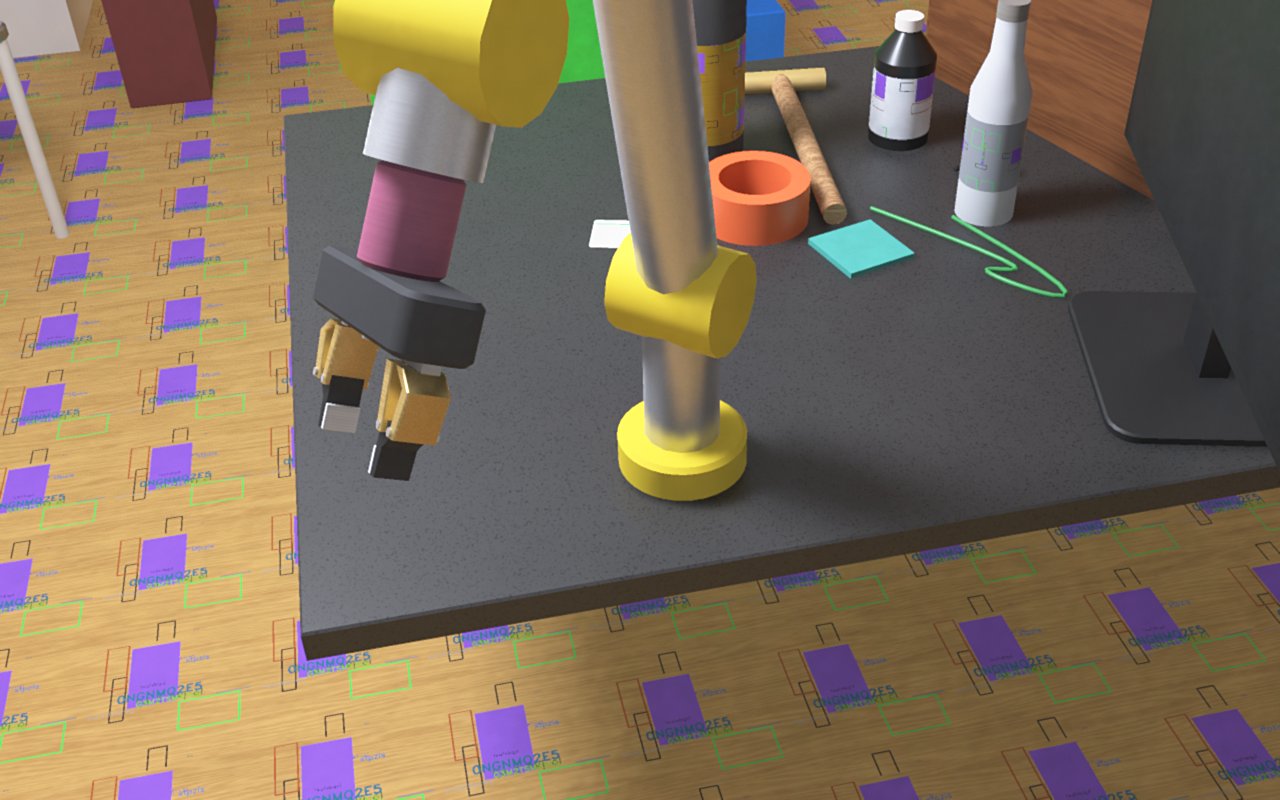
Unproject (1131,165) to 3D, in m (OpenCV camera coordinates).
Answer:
(0.526, -0.251, 1.468)

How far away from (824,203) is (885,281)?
0.130 meters

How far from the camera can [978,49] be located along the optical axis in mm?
1623

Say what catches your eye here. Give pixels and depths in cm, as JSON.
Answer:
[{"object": "hammer", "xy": [802, 130], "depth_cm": 154.8}, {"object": "bottle", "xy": [903, 86], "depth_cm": 150.9}]

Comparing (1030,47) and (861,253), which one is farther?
(1030,47)

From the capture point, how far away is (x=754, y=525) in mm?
1074

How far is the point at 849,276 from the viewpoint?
1351mm

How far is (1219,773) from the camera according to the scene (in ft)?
5.731

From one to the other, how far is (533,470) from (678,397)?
152 millimetres

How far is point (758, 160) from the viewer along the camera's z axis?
57.04 inches

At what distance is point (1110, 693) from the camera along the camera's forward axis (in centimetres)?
185.3

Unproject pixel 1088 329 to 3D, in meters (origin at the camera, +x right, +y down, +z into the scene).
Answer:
(0.410, -0.064, 1.255)

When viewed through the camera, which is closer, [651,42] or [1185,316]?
[651,42]

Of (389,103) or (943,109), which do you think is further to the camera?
(943,109)

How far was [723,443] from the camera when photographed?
1.099 meters

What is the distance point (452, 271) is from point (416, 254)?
0.699 meters

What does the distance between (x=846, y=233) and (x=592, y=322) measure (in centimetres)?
29.4

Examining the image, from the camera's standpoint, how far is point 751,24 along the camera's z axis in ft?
9.847
